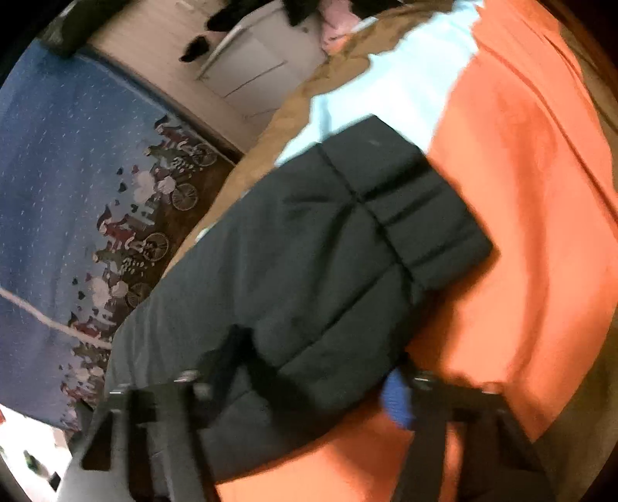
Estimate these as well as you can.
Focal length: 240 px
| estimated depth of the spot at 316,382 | 8 cm. |
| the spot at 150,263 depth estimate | 65 cm. |
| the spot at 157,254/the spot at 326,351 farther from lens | The spot at 157,254. |
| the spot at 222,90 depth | 60 cm. |
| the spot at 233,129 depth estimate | 75 cm. |
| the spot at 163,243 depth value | 67 cm. |
